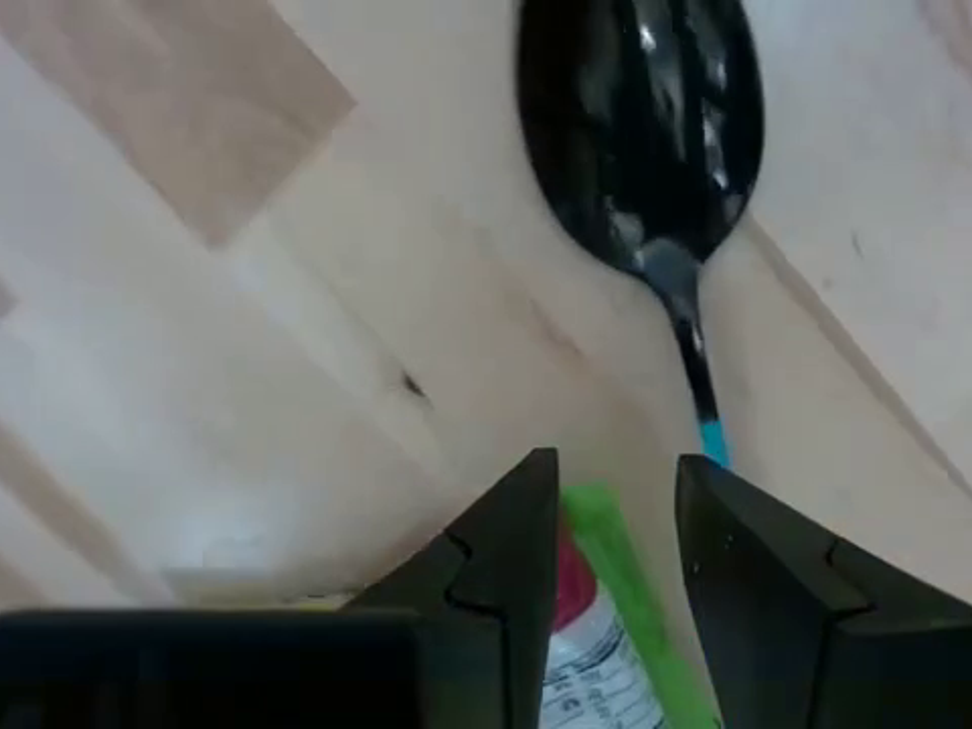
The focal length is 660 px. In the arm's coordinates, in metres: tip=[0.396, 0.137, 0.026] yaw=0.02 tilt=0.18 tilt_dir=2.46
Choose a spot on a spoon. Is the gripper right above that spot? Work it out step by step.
Spoon: at (644, 126)
Where the gripper would land: (630, 416)
Gap right in the picture ~ 0.002 m
Gap up in the picture ~ 0.058 m
Picture right, in the arm's axes = (cos(yaw), sin(yaw)) = (cos(0.02), sin(0.02)) = (1.000, 0.020)
Picture up, in the arm's axes = (-sin(yaw), cos(yaw)) = (-0.020, 1.000)
Move = gap right * picture right + gap up * picture up = 0.002 * (1.000, 0.020) + 0.058 * (-0.020, 1.000) = (0.001, 0.058) m
Target = tip + move = (0.396, 0.137) + (0.001, 0.058) = (0.397, 0.195) m
Distance to move = sqrt(0.001**2 + 0.058**2) = 0.058 m
Lined up (within 0.02 m)? 0.058 >= 0.02, so no
